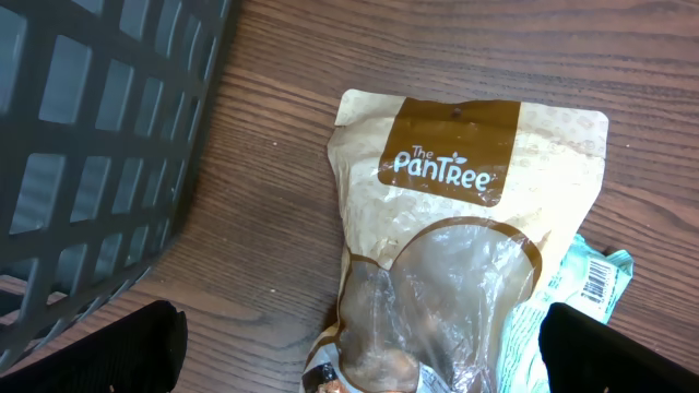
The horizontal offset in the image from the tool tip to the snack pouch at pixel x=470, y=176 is 6.6 centimeters to the right.
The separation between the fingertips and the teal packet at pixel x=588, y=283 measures 19.0 centimeters.
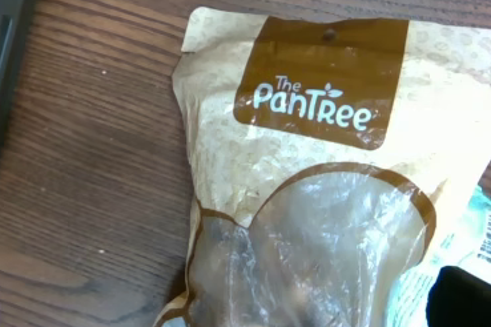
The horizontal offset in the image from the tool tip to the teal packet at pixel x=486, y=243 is 14.6 centimeters to the right.
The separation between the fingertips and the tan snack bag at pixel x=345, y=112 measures 12.9 centimeters.
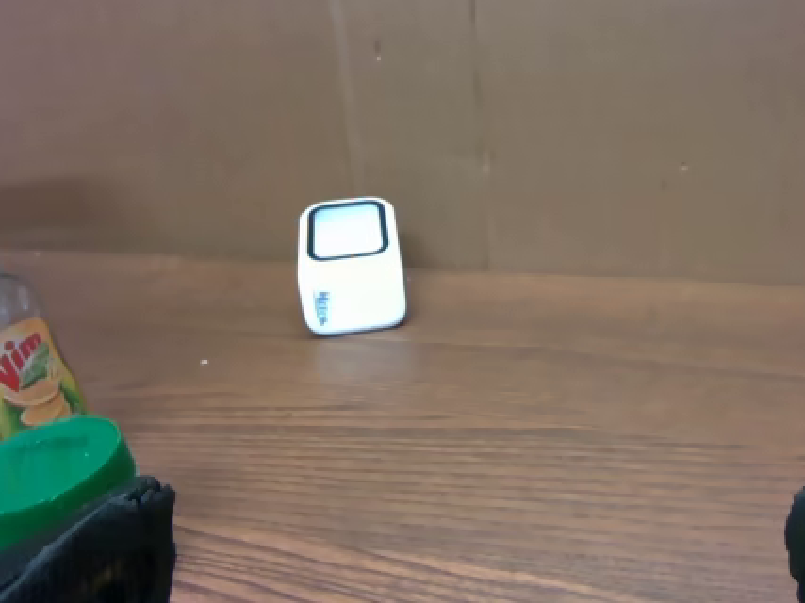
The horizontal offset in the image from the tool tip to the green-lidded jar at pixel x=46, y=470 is 20.1 centimeters to the left.
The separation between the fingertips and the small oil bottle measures 36.3 centimeters.
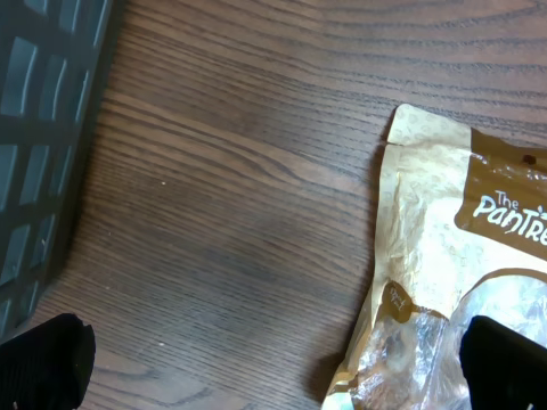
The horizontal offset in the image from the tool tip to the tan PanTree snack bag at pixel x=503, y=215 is 12.6 centimeters to the right.
